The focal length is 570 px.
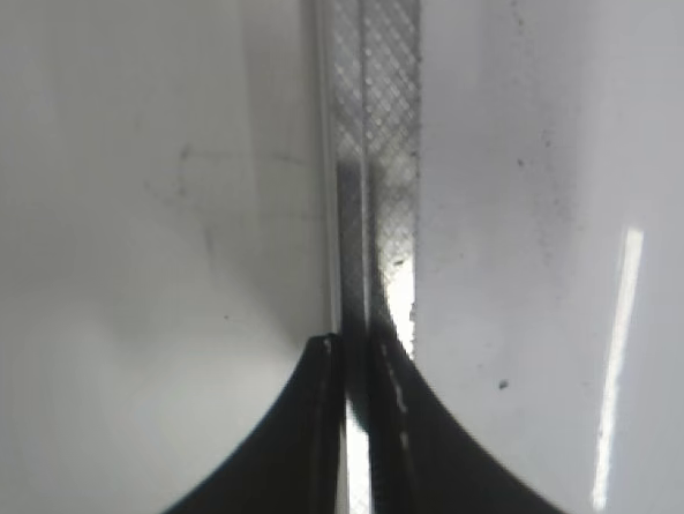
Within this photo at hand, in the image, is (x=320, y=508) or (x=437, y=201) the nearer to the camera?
(x=320, y=508)

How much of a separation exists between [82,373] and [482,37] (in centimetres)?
10.8

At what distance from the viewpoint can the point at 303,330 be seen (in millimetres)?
127

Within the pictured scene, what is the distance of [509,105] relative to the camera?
0.350ft

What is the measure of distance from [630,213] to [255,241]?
3.13 inches

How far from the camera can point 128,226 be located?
11.4 centimetres

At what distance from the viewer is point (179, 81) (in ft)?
0.344

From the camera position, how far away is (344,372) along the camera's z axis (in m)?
0.101

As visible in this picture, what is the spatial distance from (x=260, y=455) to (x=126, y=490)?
83mm

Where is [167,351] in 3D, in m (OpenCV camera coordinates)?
(-0.039, 0.021, 0.127)

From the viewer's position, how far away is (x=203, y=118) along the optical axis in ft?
0.344

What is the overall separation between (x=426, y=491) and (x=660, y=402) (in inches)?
4.03

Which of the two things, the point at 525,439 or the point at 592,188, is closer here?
the point at 592,188

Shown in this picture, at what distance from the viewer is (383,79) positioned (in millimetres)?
101

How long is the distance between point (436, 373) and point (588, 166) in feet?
0.180

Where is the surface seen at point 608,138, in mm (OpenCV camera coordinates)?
(55, -24, 117)

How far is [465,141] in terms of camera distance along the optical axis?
0.354 ft

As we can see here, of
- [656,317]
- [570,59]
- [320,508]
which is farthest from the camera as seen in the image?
[656,317]

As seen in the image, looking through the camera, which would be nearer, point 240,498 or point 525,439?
point 240,498

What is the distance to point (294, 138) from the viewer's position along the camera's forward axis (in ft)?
0.347

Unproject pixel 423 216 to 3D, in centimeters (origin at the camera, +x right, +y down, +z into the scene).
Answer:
(1.6, -0.8, 11.2)

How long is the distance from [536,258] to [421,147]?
0.118ft

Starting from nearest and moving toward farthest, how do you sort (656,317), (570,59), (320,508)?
1. (320,508)
2. (570,59)
3. (656,317)
